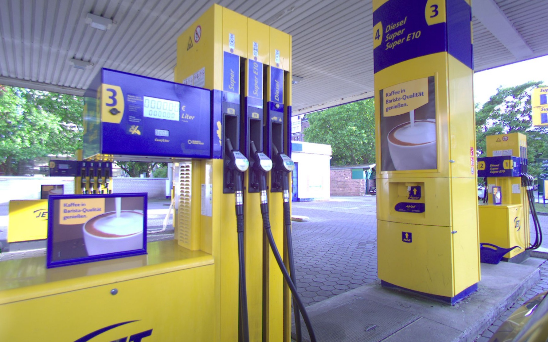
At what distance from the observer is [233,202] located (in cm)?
2040

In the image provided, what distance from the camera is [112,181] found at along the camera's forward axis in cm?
741

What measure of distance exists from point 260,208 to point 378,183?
686cm

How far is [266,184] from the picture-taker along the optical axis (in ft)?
36.0

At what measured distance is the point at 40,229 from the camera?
6549 millimetres

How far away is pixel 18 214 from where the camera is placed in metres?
6.32

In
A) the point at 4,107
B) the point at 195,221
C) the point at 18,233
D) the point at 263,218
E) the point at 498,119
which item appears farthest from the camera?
the point at 4,107

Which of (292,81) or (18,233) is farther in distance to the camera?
(18,233)

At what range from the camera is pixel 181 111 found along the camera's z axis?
1.33m

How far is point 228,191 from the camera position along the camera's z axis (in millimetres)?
20696

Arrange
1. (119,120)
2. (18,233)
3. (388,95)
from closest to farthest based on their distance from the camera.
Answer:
(119,120) < (388,95) < (18,233)

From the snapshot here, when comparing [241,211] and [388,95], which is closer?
[388,95]

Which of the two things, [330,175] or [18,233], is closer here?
[18,233]

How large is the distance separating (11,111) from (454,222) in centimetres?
3569

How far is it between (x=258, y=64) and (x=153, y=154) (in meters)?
0.68

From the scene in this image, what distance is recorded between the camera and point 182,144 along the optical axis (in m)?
1.30

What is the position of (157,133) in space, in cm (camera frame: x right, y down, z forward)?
(-48, -15, 124)

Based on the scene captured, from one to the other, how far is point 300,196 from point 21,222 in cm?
1872

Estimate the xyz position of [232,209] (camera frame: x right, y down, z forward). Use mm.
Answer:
(-2270, 2031, 16759)

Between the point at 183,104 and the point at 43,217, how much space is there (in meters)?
7.08

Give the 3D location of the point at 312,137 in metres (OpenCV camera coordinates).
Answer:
(5.11, -4.26, 40.48)

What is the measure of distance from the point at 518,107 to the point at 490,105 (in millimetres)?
2945

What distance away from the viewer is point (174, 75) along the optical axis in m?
1.35
